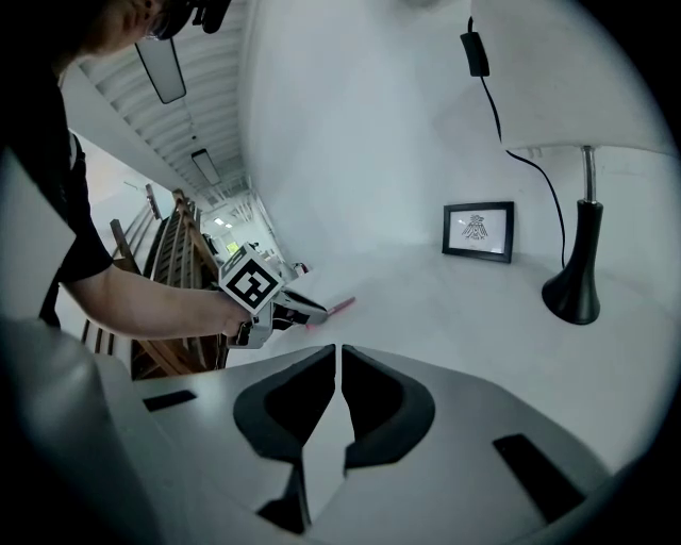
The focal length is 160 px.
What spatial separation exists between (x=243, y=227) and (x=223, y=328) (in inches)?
195.48

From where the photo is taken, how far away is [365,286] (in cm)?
36.7

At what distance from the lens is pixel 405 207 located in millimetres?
421

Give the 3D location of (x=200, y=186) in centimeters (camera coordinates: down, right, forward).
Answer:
(-167.2, -285.7, 248.3)

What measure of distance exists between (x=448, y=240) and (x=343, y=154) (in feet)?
1.498

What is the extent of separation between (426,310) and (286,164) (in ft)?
3.840

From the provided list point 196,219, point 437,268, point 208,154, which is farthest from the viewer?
point 196,219

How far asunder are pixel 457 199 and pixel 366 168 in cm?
29.4

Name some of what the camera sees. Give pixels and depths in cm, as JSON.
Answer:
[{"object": "stick", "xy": [341, 306], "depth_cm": 33.3}]

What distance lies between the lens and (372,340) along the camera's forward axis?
0.749 ft

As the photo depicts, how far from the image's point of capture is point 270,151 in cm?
107.9

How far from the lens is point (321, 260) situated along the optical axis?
1.355 meters

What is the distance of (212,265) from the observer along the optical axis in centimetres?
225.8

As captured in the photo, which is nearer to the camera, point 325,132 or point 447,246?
point 447,246

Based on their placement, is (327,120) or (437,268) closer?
(437,268)

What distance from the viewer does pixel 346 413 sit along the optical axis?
0.472 feet

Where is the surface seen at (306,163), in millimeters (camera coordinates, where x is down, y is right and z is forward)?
(-544, -169, 742)

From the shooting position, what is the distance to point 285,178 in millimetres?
1099
